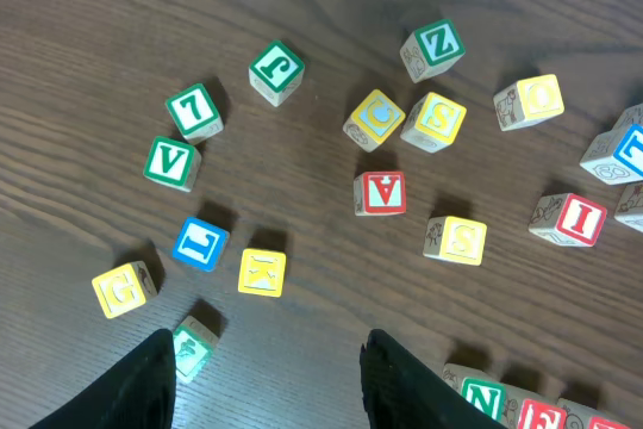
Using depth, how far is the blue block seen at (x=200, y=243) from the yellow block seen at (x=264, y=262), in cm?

4.6 cm.

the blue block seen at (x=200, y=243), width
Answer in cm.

3.1 cm.

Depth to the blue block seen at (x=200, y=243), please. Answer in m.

0.266 m.

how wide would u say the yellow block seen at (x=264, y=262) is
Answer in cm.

2.9 cm.

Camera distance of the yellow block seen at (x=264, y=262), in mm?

266 mm.

